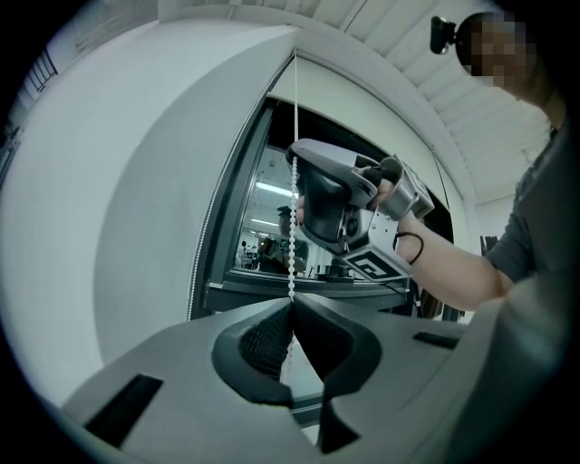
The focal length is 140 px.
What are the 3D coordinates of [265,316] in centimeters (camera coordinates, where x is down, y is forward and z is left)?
(5.0, 7.1, 1.4)

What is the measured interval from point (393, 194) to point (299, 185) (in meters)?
0.11

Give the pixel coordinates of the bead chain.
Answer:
(294, 182)

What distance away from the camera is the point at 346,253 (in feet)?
0.48

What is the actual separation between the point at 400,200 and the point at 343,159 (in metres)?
0.07

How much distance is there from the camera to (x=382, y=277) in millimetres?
141

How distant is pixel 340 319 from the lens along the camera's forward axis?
64 millimetres

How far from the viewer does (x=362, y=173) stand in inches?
5.05

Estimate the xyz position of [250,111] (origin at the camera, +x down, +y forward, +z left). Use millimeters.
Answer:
(-387, 351, 128)

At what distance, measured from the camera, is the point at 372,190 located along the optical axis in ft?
0.42

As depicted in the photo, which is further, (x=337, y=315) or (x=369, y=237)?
(x=369, y=237)

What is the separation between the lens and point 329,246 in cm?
15.9

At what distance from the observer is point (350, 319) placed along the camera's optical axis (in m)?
0.06

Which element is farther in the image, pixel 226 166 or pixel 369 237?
pixel 226 166

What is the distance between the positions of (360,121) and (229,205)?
2.273 ft

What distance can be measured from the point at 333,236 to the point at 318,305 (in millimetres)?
91

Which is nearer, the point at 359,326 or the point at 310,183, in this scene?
the point at 359,326

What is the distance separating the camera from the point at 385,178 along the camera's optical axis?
136mm
